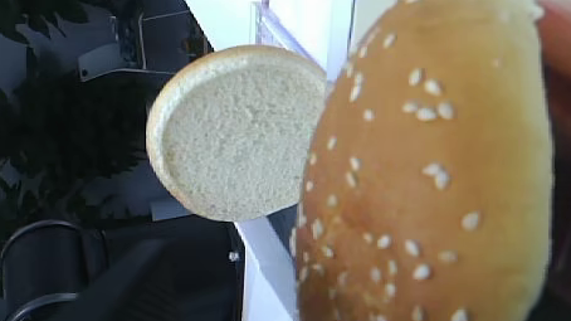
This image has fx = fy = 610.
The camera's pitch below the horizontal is 18 deg.
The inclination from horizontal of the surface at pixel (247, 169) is 83 deg.
